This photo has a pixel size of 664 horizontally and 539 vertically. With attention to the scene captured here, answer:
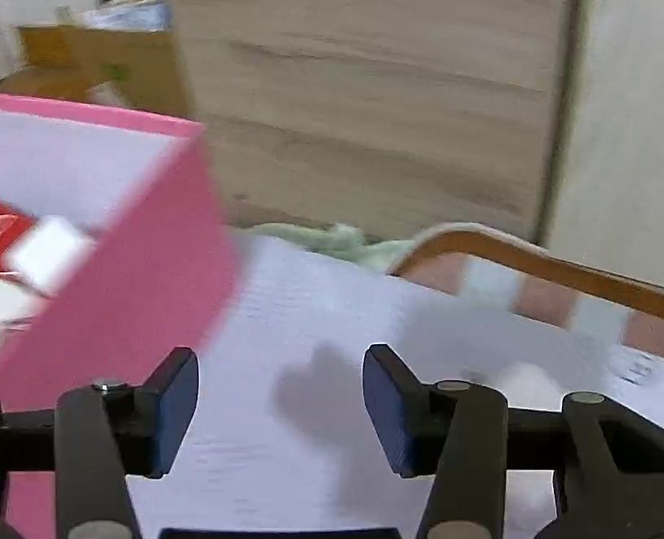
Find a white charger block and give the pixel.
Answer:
[54,258]

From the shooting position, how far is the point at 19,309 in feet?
0.997

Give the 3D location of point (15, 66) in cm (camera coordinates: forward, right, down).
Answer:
(137.3, -82.3, -52.5)

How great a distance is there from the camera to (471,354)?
297 mm

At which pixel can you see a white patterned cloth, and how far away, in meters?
(336, 443), 0.272 meters

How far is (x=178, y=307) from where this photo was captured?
0.922 feet

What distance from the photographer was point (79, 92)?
4.082ft

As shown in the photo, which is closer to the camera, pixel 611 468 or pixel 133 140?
pixel 611 468

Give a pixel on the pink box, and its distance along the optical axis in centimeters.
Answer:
[132,296], 24.5 centimeters

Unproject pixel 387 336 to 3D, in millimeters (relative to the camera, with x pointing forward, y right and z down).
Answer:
(310, 28, 34)

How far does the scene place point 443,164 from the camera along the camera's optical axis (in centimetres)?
64.9

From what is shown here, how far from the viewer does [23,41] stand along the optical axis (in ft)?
4.402

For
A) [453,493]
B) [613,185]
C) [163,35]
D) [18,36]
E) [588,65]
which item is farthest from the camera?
[18,36]

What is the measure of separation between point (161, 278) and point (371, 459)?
0.408 ft

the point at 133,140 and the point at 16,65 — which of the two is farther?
the point at 16,65

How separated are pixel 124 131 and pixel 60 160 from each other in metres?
0.066

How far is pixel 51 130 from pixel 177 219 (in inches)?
4.71

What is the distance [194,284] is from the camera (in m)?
0.289

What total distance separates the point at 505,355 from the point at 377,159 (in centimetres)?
42.8

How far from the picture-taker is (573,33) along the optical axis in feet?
1.576
